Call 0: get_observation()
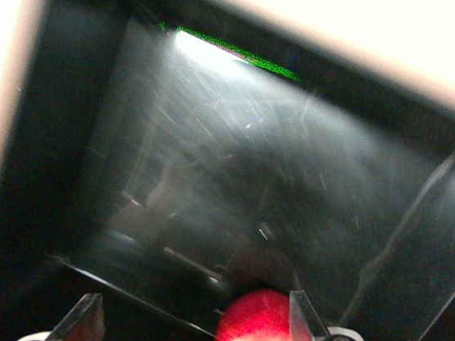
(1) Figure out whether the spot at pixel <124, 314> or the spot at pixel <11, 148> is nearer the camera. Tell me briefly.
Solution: The spot at pixel <11, 148> is closest.
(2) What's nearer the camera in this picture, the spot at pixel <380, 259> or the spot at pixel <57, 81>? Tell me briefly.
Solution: Closer: the spot at pixel <57, 81>
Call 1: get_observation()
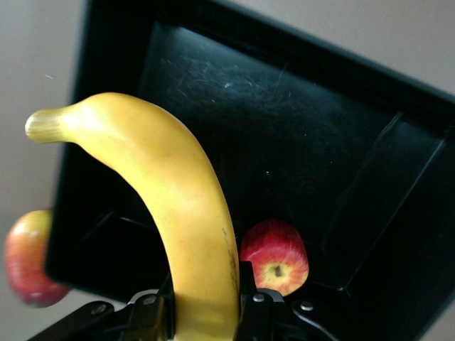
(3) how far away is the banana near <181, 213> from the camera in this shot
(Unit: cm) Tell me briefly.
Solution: The banana near <181, 213> sits about 11.6 cm away.
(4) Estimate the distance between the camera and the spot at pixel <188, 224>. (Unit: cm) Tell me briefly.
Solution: Its depth is about 11.7 cm.
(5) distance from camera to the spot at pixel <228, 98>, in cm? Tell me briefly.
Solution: I'd estimate 26.8 cm.
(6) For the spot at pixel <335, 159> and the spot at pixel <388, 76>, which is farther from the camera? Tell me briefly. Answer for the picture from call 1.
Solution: The spot at pixel <335, 159> is the farther one.
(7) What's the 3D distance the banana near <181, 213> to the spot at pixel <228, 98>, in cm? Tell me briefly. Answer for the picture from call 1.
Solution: They're about 17.7 cm apart.
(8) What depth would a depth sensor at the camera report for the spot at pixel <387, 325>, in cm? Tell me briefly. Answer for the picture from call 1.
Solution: It's roughly 27.1 cm from the lens.
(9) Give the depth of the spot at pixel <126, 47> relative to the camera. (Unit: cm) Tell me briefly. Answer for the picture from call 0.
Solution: 23.1 cm or so.
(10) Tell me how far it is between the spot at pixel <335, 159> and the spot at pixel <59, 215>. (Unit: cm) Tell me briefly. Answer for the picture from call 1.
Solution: roughly 26.4 cm
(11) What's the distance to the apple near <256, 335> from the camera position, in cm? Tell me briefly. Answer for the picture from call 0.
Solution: Its depth is about 21.6 cm.
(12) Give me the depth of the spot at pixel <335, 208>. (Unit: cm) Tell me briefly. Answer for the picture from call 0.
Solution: Around 24.0 cm.
